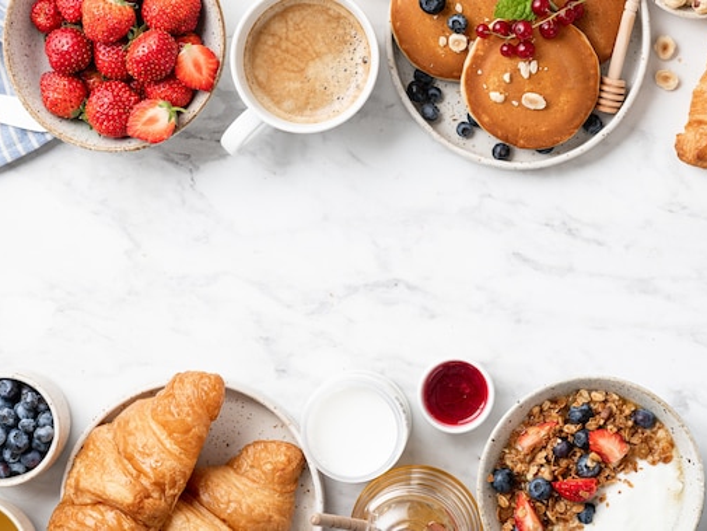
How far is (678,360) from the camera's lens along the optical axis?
2.48 meters

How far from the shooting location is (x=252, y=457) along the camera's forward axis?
243cm

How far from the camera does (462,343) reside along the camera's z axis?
2521 millimetres

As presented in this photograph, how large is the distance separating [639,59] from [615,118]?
0.47 ft

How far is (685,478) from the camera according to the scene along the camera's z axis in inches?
91.6

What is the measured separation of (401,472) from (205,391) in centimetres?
47

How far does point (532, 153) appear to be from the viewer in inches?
97.4

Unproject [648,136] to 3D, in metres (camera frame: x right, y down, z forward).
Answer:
(0.64, -0.28, 2.47)

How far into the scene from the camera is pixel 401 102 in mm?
2510

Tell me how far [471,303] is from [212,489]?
69 cm

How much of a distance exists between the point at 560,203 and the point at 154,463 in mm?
1026

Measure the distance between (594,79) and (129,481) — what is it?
1269 mm

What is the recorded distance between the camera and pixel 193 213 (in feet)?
8.41

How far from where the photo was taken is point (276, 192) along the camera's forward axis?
2.55 m

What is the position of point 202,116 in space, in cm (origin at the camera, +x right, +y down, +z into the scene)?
(-34, -33, 254)

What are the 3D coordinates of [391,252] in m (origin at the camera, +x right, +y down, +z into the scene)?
(0.08, -0.03, 2.54)

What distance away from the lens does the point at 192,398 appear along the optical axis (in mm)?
2338

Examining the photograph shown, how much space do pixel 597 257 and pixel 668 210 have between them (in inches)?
7.2
